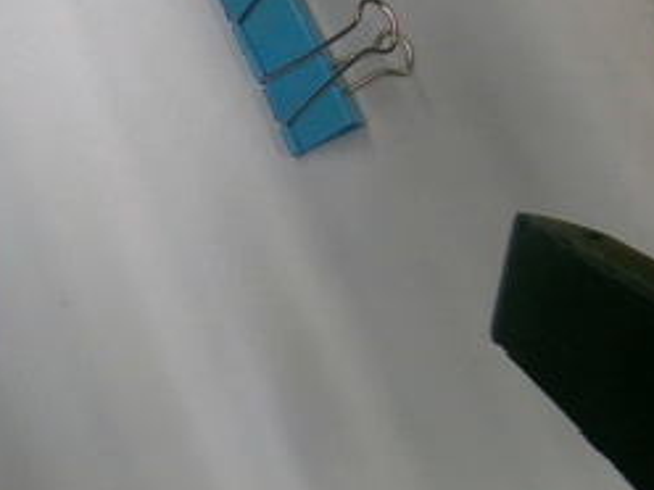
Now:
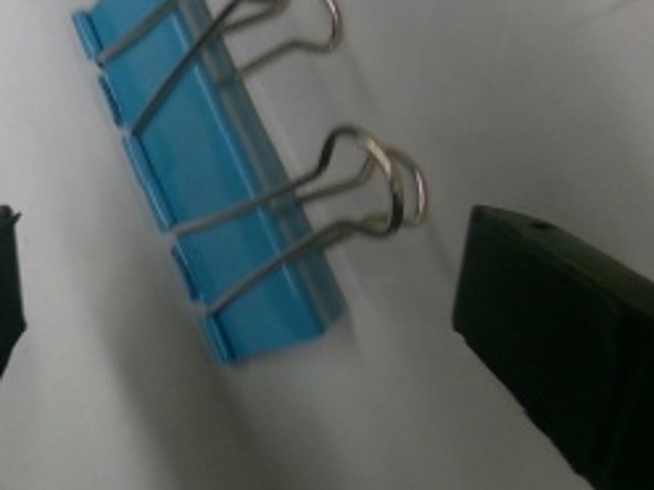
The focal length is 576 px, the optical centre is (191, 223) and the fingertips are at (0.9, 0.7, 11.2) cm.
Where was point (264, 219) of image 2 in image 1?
[320, 61]
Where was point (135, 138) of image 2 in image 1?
[240, 26]
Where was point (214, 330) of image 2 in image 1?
[287, 136]
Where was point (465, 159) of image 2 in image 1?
[436, 33]
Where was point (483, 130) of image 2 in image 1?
[447, 16]
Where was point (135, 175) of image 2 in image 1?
[240, 48]
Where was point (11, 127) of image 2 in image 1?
[159, 23]
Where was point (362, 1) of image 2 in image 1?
out of view
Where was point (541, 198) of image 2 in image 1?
[484, 59]
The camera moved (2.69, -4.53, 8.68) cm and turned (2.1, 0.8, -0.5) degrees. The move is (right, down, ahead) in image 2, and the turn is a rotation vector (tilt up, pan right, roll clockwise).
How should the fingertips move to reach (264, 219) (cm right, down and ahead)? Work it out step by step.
Same point in image 1: (320, 61)
Lens distortion: small
Corrected for the turn = (320, 61) rotated by (-2.1, -0.8, 0.5) degrees = (312, 85)
Parallax in y = 85 - 219 = -134 px
Pixels from centre = 85 - 223 = -138 px
Depth = (focal length * move down - pixels from centre * move ahead) / parallax = (576 * (-4.53) - (-138) * 8.68) / (-134) = (-2609.28 - (-1197.84)) / (-134) = -1411.44 / (-134) = 10.5 cm
Right of the camera = (x - centre x) * depth / focal length = (264 - 191) * 10.5 / 576 = 1.3 cm
Down from the camera = (y - centre y) * depth / focal length = (219 - 223) * 10.5 / 576 = -0.1 cm
From the fingertips = (right, down, depth) - fingertips = (1.3, -0.1, 10.5) - (0.9, 0.7, 11.2) = (0.4, -0.8, -0.7) cm
Is that point where the fingertips would close? yes
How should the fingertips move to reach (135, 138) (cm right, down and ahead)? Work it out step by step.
Same point in image 1: (240, 26)
Lens distortion: small
Corrected for the turn = (240, 26) rotated by (-2.1, -0.8, 0.5) degrees = (233, 50)
Parallax in x = 233 - 135 = 98 px
Pixels from centre = 233 - 191 = 42 px
Depth = (focal length * move right - pixels from centre * move ahead) / parallax = (576 * 2.69 - 42 * 8.68) / 98 = (1549.44 - 364.56) / 98 = 1184.88 / 98 = 12.1 cm
Right of the camera = (x - centre x) * depth / focal length = (135 - 191) * 12.1 / 576 = -1.2 cm
Down from the camera = (y - centre y) * depth / focal length = (138 - 223) * 12.1 / 576 = -1.8 cm
From the fingertips = (right, down, depth) - fingertips = (-1.2, -1.8, 12.1) - (0.9, 0.7, 11.2) = (-2.1, -2.5, 0.9) cm
Is that point where the fingertips would close? no
